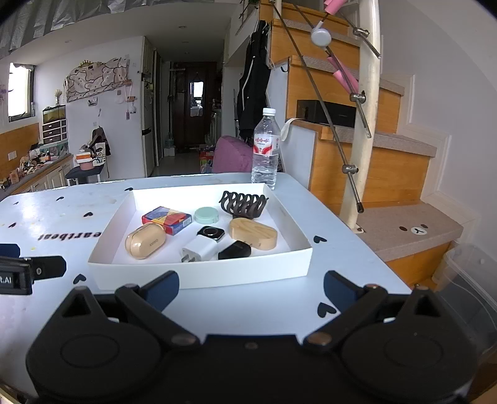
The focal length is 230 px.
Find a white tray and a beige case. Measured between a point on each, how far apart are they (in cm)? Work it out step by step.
White tray: pixel (114, 268), depth ≈ 25.4 cm
Beige case: pixel (147, 237), depth ≈ 33.6 cm
Difference across the image ≈ 3.5 cm
Depth difference = 33.6 − 25.4 = 8.2 cm
Distance = √(difference across the image² + depth difference²) = √(3.5² + 8.2²) = 8.9 cm
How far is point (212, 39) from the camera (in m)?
2.51
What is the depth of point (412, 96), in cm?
76.6
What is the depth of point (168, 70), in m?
3.63
